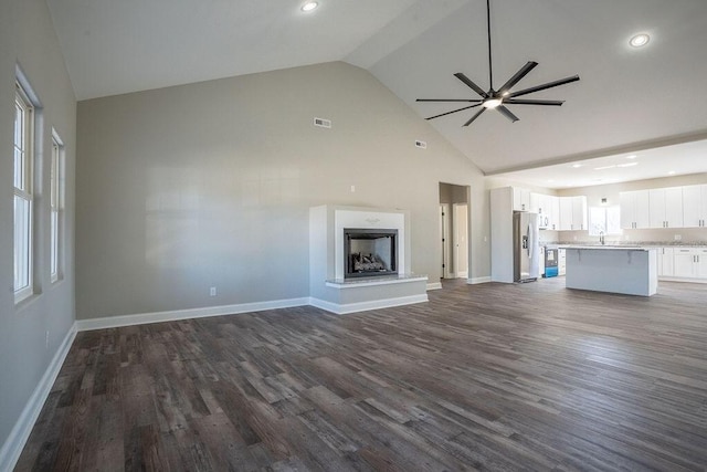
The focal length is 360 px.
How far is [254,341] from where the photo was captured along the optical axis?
4.02m

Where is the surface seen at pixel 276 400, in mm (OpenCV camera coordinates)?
(-541, 1161, 2514)

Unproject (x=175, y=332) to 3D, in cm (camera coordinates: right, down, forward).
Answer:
(-220, 118, 439)

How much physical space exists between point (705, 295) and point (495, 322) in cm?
517

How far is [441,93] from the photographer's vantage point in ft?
22.4

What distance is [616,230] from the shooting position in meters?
10.5

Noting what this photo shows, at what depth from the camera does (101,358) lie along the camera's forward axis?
344 cm

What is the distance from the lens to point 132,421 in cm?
224

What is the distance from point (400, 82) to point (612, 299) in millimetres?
5705

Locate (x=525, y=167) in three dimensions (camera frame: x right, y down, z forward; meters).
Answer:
(4.07, -1.62, 8.44)

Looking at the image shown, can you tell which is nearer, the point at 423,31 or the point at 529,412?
the point at 529,412

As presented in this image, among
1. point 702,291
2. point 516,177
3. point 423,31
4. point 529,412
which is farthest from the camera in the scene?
point 516,177

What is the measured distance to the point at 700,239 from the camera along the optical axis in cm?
900

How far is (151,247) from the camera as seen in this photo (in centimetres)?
486

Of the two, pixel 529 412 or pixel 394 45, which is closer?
pixel 529 412

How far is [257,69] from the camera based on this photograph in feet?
17.8

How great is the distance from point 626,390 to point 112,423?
3.53 metres

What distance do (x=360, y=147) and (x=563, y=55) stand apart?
3484 millimetres

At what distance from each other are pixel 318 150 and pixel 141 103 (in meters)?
2.71

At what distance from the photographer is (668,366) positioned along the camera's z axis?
3.11 meters

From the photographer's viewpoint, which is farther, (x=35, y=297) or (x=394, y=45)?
(x=394, y=45)

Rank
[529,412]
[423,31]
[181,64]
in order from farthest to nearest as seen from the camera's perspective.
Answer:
[423,31], [181,64], [529,412]

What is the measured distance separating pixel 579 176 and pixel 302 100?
7.51 metres
